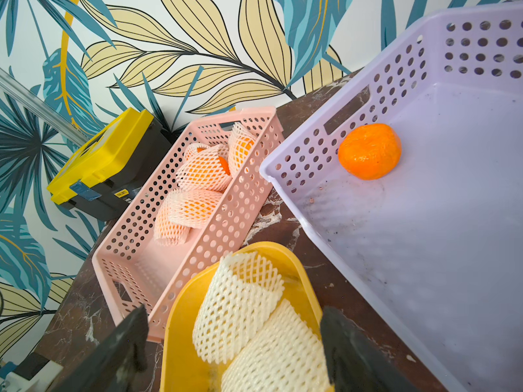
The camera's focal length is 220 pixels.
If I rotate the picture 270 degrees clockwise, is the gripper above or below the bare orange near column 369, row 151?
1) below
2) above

1

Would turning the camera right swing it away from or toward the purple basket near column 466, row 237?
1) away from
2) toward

2

